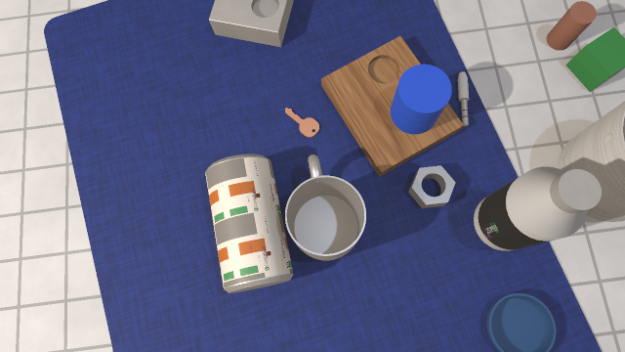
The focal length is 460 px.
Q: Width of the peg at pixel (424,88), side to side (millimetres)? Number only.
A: 50
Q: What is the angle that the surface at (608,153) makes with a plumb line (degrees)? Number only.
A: 2
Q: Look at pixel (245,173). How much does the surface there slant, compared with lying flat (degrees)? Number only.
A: 18
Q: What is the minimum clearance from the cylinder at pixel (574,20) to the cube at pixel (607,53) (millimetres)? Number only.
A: 15
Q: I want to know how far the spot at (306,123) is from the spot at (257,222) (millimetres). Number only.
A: 139
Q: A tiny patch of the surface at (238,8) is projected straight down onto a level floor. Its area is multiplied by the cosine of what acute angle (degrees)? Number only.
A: 0
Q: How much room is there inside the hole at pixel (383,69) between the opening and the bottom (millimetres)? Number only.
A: 7
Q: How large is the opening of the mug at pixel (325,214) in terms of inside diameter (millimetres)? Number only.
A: 68
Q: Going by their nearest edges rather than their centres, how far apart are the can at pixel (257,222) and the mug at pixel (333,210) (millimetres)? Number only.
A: 5
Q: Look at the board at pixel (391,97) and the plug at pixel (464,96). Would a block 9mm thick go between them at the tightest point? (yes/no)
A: No.
